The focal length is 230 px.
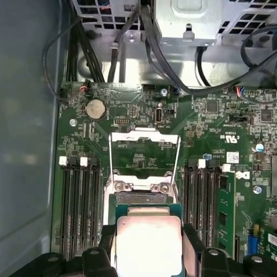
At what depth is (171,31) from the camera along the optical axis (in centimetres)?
16.5

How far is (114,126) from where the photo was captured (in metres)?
0.241

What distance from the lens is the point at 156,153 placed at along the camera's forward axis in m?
0.239

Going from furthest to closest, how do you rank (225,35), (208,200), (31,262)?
(225,35) → (208,200) → (31,262)

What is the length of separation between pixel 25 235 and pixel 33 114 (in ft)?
0.320

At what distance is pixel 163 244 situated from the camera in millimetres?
144

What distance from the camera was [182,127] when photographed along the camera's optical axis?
24.2 cm

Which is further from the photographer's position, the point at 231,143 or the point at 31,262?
the point at 231,143

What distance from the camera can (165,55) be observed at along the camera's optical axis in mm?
263

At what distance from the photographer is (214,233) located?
22.9 cm

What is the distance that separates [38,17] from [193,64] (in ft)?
0.534

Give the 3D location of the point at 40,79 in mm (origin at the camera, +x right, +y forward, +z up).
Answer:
(-87, 200, 52)

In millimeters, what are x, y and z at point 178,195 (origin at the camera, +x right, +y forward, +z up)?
(41, 234, -59)

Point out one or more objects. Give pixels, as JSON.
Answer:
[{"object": "cpu cover", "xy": [145, 133]}]

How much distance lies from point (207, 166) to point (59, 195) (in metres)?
0.153

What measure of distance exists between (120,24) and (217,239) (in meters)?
0.243

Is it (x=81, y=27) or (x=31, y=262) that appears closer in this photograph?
(x=31, y=262)

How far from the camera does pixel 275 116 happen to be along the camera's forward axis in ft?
0.799
